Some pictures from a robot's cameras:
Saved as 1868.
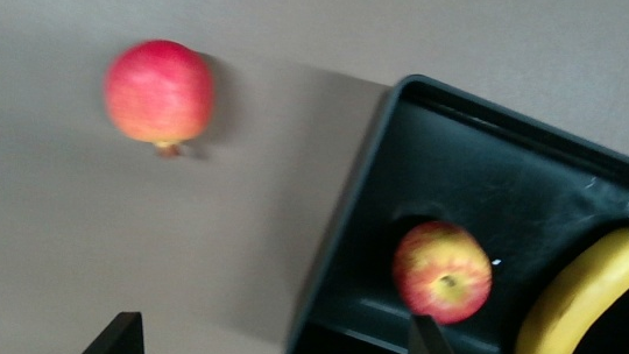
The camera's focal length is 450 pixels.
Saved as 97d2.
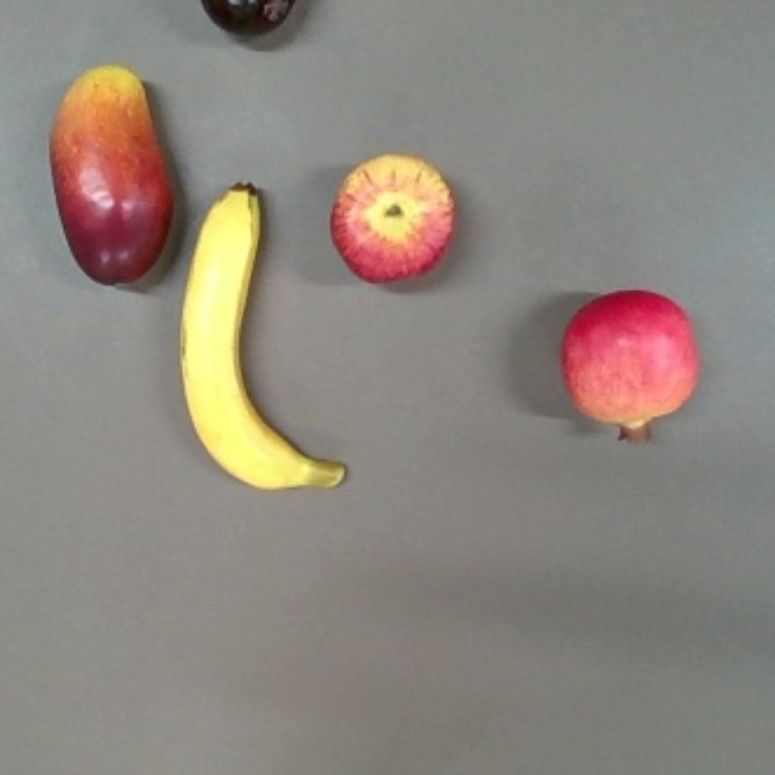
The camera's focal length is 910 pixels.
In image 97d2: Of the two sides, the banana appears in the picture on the left.
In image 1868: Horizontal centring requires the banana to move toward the left.
